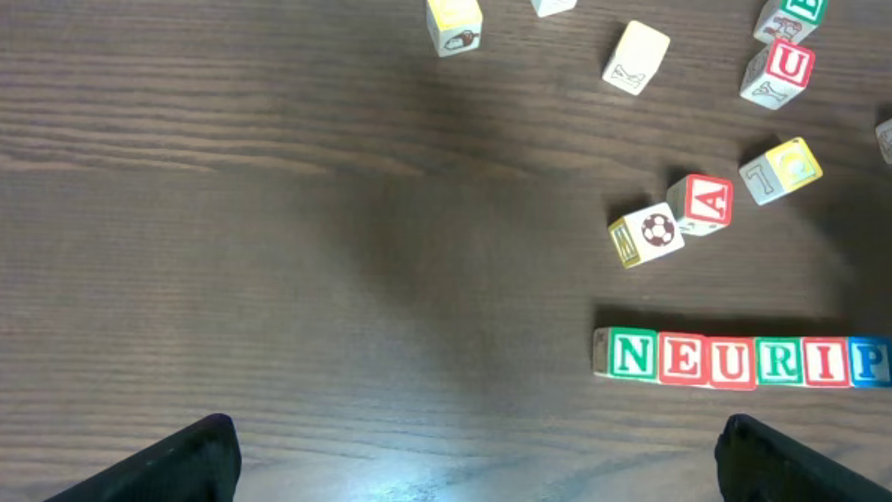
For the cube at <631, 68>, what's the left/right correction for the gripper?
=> Right 4 in
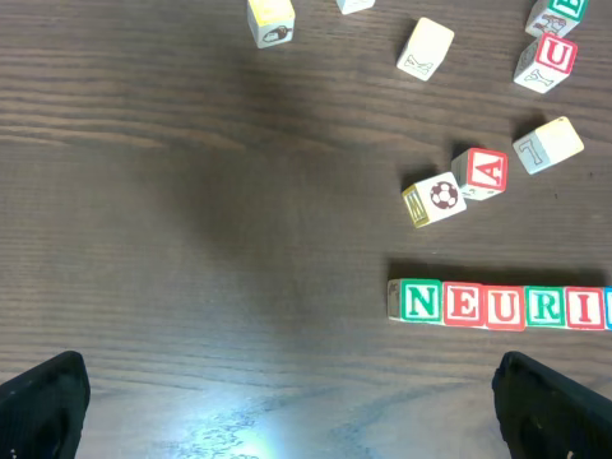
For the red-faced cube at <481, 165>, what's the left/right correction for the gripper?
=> Right 6 in
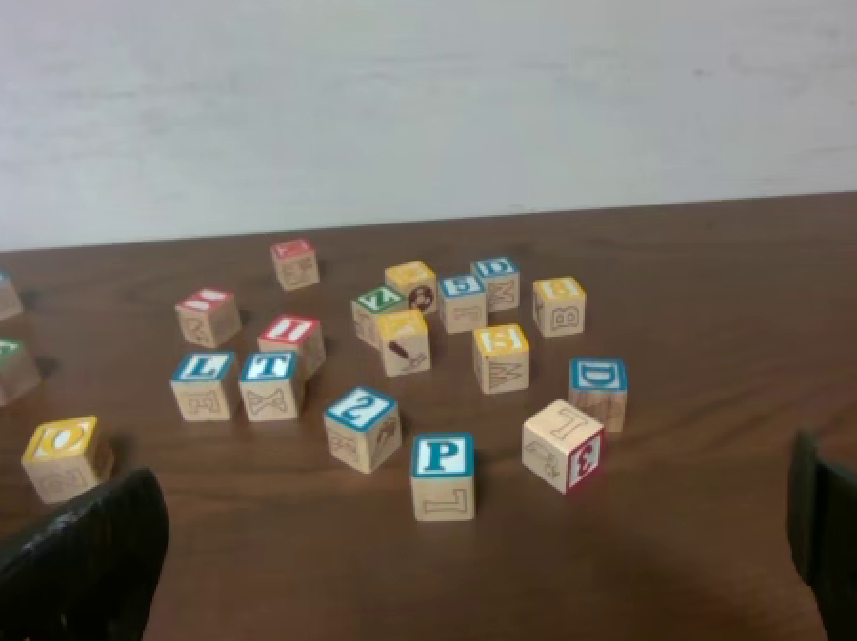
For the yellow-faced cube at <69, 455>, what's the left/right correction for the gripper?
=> Left 8 in
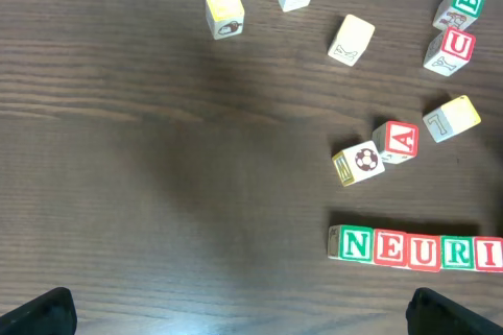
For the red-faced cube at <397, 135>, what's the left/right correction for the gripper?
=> Right 6 in
